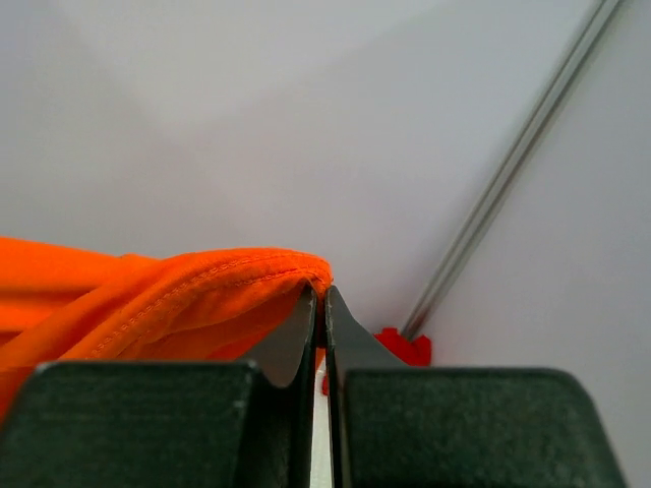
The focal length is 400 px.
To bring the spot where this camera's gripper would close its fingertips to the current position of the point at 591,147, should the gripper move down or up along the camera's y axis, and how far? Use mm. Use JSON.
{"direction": "up", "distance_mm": 143}

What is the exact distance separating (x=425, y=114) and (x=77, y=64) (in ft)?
1.77

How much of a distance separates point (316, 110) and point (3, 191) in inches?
23.59

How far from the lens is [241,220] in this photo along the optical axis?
748mm

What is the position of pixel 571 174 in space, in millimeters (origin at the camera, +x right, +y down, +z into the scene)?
(333, -95, 538)

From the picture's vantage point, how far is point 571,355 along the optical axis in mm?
462

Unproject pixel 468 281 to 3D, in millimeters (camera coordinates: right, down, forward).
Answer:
(259, 69, 728)

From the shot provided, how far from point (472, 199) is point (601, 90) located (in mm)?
249

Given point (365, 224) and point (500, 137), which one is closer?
point (500, 137)

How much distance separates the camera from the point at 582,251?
0.49 m

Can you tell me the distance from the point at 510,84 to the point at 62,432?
2.265ft

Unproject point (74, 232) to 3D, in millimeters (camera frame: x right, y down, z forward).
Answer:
(-493, -22, 772)

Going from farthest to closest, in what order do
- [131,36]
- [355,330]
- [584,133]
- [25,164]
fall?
[25,164] → [131,36] → [584,133] → [355,330]

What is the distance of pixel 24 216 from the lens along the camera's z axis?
754 millimetres

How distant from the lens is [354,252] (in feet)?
2.57

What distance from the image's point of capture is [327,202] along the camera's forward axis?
72.3cm

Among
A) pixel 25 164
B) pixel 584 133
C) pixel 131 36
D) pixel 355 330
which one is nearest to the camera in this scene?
pixel 355 330

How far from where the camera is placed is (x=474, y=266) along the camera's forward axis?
0.72m

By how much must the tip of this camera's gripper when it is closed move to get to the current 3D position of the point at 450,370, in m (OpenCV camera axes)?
(0.013, -0.007, -0.117)

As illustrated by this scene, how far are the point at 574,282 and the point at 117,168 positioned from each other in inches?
28.59

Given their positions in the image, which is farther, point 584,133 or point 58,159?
point 58,159

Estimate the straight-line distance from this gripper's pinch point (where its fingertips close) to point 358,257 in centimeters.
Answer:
64.3

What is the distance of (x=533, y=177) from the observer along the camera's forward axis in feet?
2.02

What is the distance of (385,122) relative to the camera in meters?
0.64

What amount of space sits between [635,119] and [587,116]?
0.257 ft

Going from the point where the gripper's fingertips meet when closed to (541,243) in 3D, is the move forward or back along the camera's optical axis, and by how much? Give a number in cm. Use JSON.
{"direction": "forward", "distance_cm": 41.1}

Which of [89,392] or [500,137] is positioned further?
[500,137]
